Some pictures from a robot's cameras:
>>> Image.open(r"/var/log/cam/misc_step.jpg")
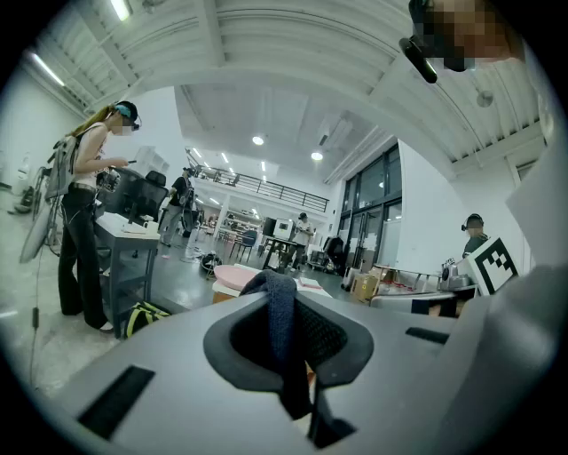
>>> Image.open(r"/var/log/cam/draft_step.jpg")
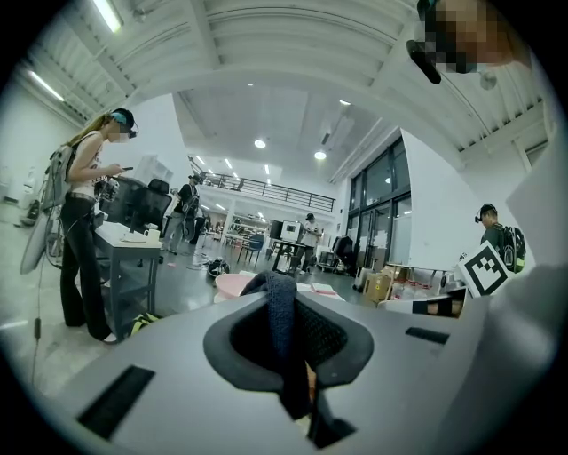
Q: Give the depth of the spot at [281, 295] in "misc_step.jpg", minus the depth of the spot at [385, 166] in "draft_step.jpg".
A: -378 centimetres
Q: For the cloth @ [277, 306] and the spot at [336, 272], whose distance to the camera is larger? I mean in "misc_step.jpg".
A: The spot at [336, 272]
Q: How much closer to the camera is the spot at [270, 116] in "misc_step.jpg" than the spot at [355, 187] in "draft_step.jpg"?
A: 154 centimetres
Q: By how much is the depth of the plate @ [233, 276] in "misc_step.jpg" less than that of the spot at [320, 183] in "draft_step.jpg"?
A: 620 centimetres
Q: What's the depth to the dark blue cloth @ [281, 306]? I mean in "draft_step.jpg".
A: ~8 centimetres
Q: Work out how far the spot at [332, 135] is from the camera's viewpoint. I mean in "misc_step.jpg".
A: ~442 centimetres
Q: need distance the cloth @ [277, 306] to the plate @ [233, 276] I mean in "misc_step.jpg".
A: ~62 centimetres
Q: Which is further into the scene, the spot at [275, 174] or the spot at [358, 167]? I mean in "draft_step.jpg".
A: The spot at [275, 174]
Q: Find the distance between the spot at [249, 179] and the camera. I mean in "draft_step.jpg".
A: ~665 centimetres
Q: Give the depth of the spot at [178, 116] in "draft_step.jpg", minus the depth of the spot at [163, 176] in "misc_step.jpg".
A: 210 centimetres
